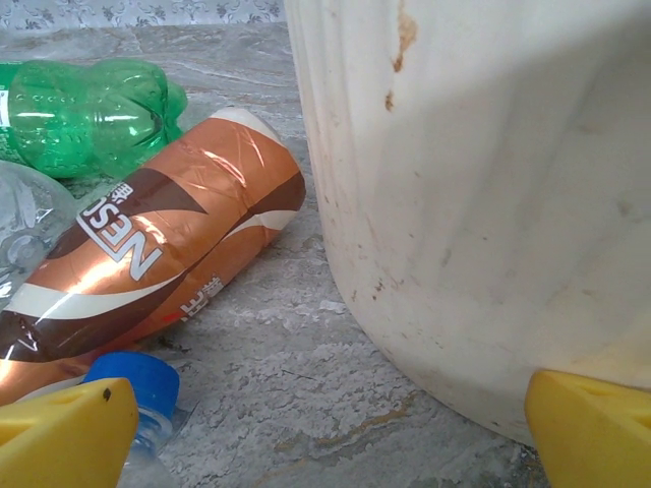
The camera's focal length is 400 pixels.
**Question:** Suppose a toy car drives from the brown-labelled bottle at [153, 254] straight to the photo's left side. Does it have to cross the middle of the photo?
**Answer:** no

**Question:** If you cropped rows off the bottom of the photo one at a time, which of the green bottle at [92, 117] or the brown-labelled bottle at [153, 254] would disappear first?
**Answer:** the brown-labelled bottle

